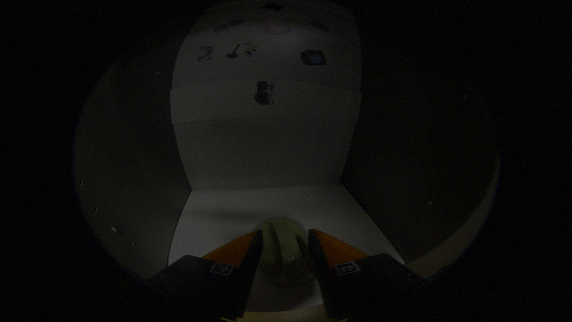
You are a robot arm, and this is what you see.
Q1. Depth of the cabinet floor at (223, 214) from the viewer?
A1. 214 mm

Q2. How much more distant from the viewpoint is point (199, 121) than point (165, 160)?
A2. 35 mm

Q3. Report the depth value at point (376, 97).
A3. 190 mm

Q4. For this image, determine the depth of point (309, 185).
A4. 322 mm

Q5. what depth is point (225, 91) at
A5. 193 mm

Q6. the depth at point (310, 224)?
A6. 213 mm

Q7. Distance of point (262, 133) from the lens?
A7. 244 mm

